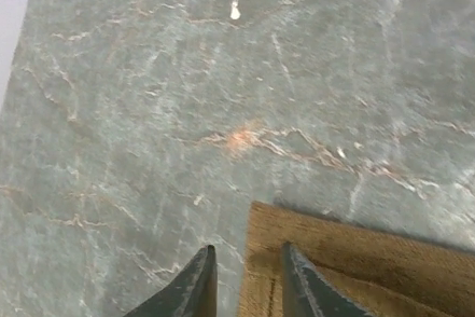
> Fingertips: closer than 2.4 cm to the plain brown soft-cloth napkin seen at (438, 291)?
no
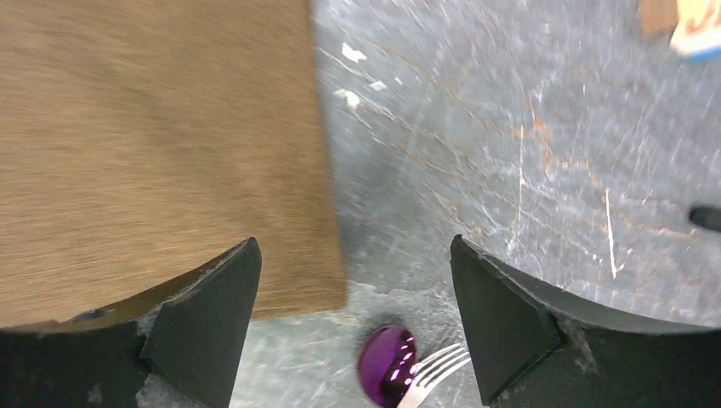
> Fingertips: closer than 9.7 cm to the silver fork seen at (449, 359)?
no
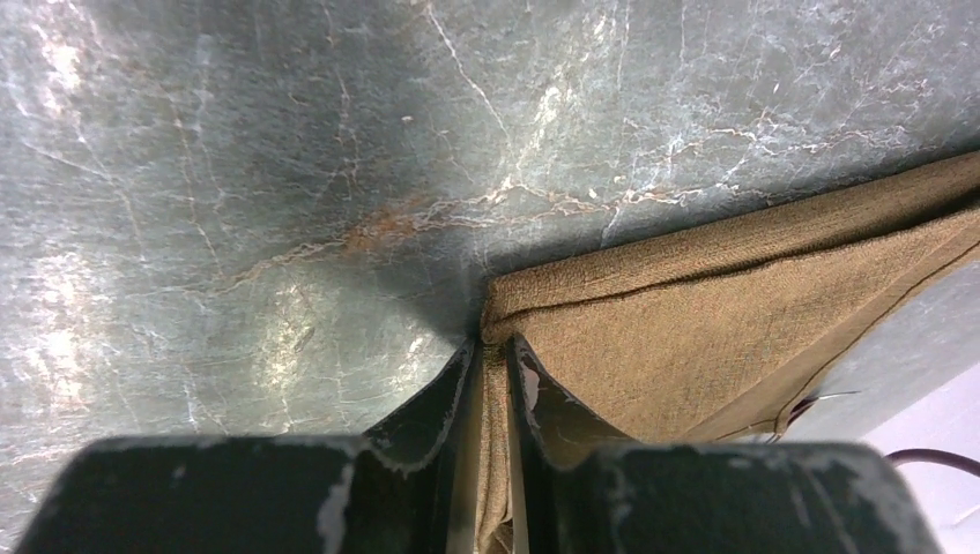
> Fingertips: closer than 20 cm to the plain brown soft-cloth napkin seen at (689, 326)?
yes
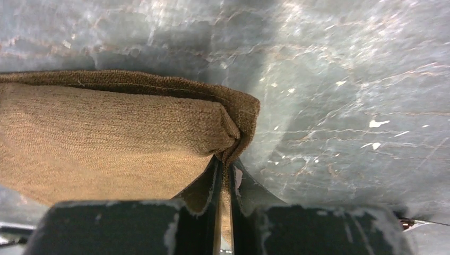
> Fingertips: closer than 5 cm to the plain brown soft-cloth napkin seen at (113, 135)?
no
